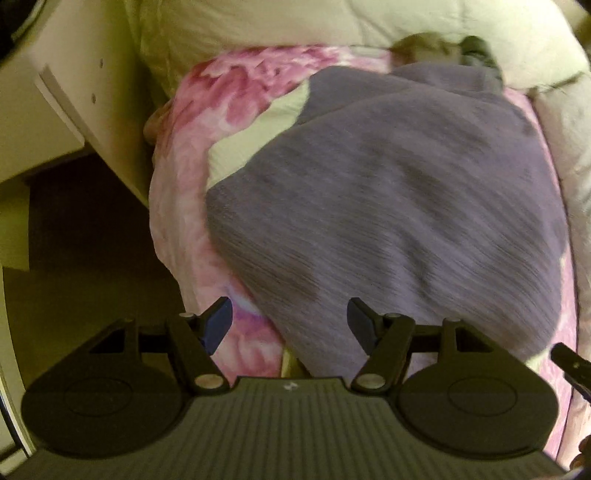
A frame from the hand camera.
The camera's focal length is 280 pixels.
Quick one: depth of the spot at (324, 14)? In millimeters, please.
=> Estimated at 284 millimeters.
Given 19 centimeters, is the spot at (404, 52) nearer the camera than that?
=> no
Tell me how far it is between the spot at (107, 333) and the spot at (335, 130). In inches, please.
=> About 9.8 inches.
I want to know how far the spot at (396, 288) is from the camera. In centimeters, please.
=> 21.2 centimeters from the camera.
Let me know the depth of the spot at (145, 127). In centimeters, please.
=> About 40.3 centimeters from the camera.
